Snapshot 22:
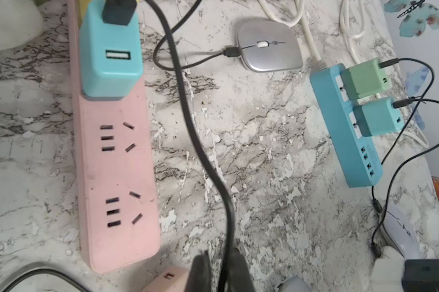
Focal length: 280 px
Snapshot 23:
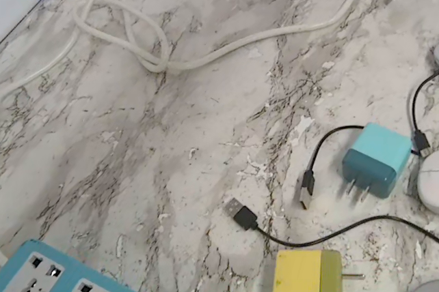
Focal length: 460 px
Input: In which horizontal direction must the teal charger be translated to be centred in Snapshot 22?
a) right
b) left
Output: a) right
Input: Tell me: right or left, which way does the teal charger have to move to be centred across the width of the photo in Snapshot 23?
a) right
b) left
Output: b) left
